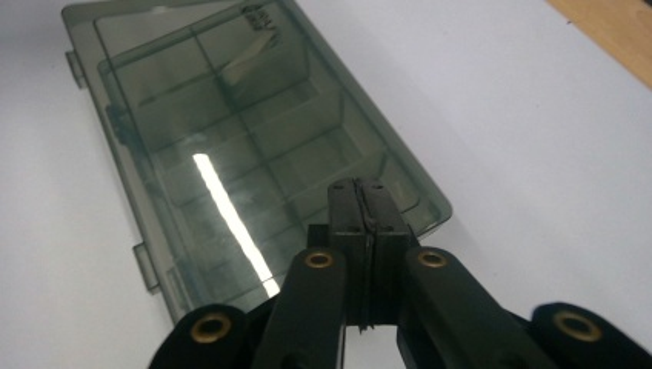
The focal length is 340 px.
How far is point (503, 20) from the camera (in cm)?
27.3
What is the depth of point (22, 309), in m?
0.197
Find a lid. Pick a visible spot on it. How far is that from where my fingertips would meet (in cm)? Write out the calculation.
Where the fingertips would meet: at (351, 203), depth ≈ 11.2 cm
Lid: at (243, 122), depth ≈ 24.2 cm
Ahead = object depth − fingertip depth = 24.2 − 11.2 = 13.0 cm
Right of the fingertips ≈ -6.8 cm
Down from the fingertips ≈ -5.1 cm
Total distance = √(ahead² + right² + down²) = √(13.0² + (-6.8)² + (-5.1)²) = 15.5 cm
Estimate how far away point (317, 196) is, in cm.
21.9
